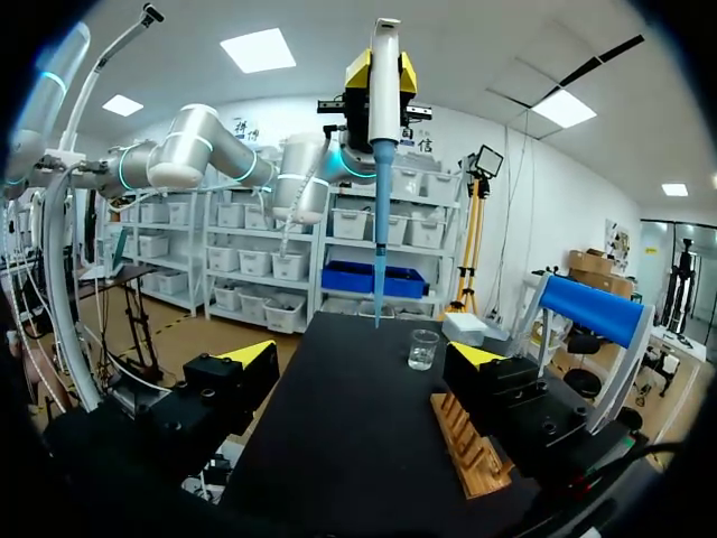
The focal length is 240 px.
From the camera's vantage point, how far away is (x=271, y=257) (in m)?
2.089

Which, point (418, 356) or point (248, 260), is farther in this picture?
point (248, 260)

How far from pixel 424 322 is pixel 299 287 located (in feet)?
4.624

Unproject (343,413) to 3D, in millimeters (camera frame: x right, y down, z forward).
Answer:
(-35, 262, 350)

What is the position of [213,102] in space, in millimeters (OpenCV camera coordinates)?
(-2034, -2163, 2166)

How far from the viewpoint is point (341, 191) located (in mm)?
1865

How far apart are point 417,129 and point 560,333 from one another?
9.496ft

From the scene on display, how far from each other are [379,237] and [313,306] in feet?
6.323

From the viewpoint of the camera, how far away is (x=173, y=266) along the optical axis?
6.461 feet

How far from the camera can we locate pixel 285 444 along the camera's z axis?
0.838ft

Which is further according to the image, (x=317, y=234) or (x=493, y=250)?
(x=493, y=250)

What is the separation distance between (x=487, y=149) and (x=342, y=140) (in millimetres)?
1653

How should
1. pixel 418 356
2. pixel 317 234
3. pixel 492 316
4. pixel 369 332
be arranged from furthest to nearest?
pixel 492 316, pixel 317 234, pixel 369 332, pixel 418 356

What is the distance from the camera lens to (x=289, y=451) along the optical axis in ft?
0.803

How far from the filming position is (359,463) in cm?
24.1

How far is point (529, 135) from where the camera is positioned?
2.243m

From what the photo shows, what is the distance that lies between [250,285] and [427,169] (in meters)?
2.234

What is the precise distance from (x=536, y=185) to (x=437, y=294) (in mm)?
2039

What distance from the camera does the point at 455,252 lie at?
189.4 cm

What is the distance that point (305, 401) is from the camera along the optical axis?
1.192 ft

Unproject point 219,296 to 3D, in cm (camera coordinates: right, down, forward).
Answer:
(-147.9, 35.1, 208.2)

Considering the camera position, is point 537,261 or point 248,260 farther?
point 537,261

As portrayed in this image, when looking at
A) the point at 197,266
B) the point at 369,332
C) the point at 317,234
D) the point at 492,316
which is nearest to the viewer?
the point at 369,332
